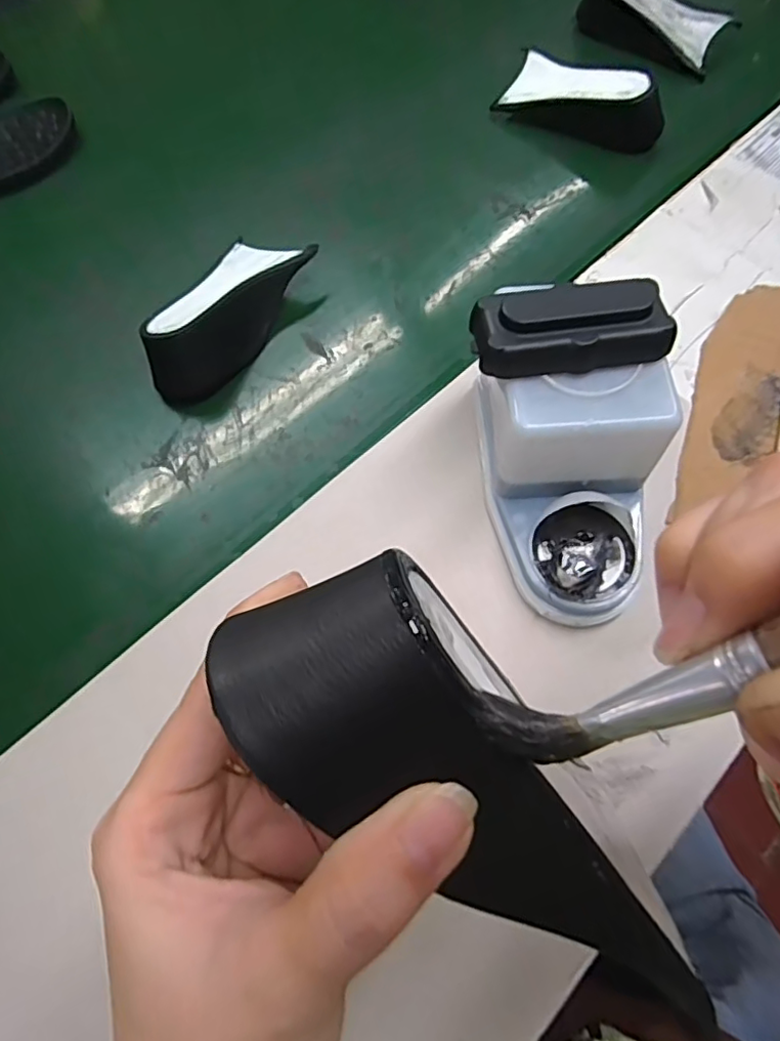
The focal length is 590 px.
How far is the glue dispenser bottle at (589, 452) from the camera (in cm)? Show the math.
Edges: (571, 282), (600, 625)
Physical size ≈ 20.6 cm
Size in pixels = √((600 - 571)² + (625 - 282)²) = 344 px
Distance from the camera = focal length × physical size / size in pixels = 590 × 20.6 / 344 = 35.3 cm
